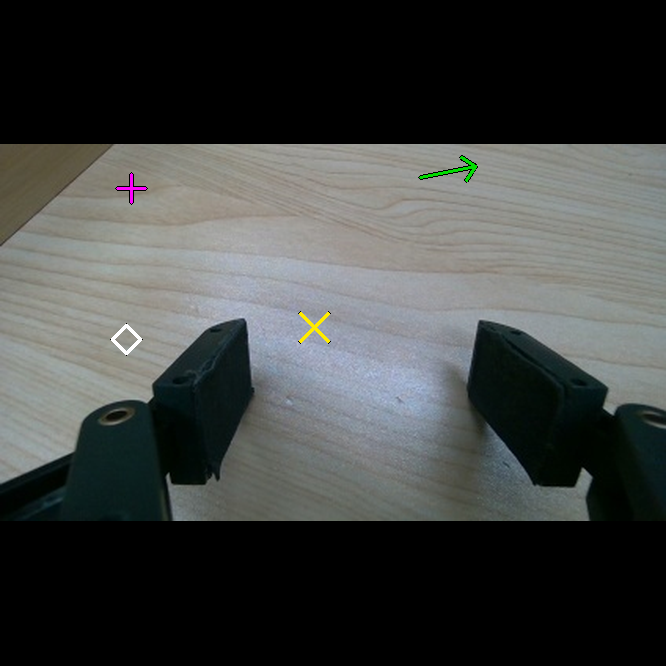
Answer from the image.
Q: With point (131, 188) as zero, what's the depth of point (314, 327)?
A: -32 mm
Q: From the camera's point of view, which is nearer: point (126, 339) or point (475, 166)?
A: point (126, 339)
